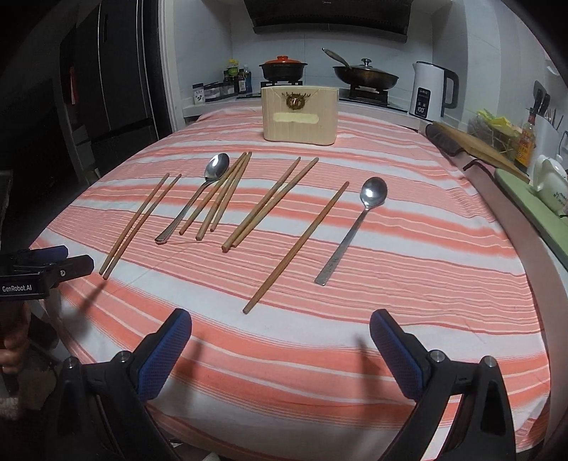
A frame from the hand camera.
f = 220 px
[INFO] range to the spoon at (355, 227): 8.8 inches
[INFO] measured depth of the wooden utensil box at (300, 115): 15.5 inches
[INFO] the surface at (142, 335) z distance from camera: 5.2 inches
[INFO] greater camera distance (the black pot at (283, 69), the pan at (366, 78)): the black pot
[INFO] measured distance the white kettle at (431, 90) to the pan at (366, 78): 12.2 inches
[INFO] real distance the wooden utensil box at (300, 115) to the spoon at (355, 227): 12.0 inches
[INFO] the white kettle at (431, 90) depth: 19.4 inches
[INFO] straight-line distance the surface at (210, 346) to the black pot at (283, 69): 44.8 inches
